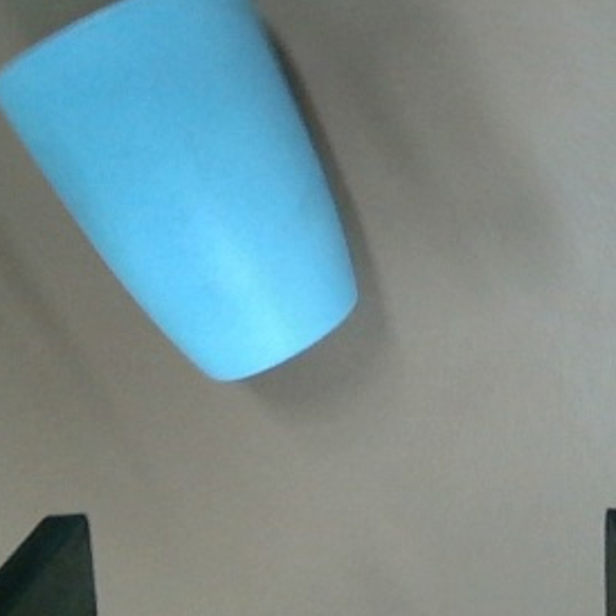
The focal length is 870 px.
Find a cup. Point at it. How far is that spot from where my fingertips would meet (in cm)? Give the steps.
Where the fingertips would meet: pixel (350, 524), depth ≈ 16.4 cm
Cup: pixel (156, 109), depth ≈ 21.6 cm
Forward = object depth − fingertip depth = 21.6 − 16.4 = 5.2 cm
Right of the fingertips ≈ -5.2 cm
Down from the fingertips ≈ -8.4 cm
Straight-line distance = √(forward² + right² + down²) = √(5.2² + (-5.2)² + (-8.4)²) = 11.2 cm
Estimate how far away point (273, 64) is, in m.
0.24
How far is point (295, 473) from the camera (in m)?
0.31
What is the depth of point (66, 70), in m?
0.21
